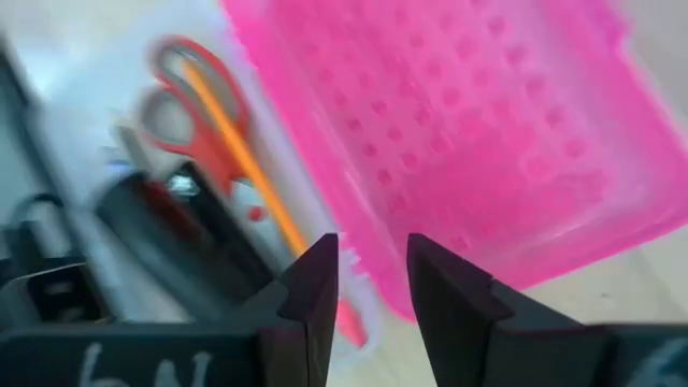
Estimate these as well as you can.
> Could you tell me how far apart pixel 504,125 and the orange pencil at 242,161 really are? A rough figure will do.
About 14 cm
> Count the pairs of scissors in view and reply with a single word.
One
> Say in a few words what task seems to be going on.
Sorting stationery into containers
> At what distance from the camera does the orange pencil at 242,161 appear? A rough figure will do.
About 20 cm
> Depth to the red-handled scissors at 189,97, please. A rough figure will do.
About 21 cm
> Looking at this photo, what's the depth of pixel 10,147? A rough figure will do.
About 26 cm
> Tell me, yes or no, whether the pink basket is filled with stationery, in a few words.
No, it looks empty.
